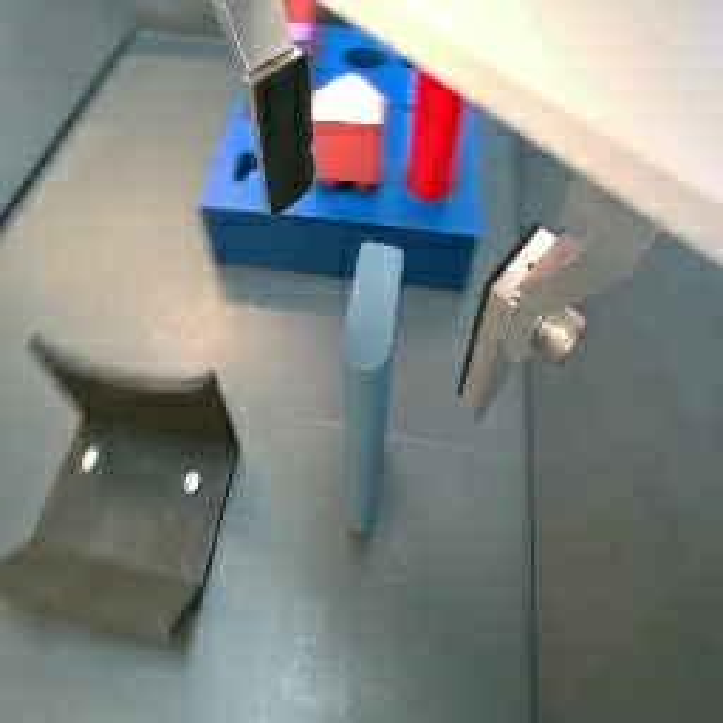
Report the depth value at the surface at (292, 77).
13.9 centimeters
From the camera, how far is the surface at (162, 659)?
26.3 centimeters
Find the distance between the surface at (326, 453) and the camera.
32.1 centimeters
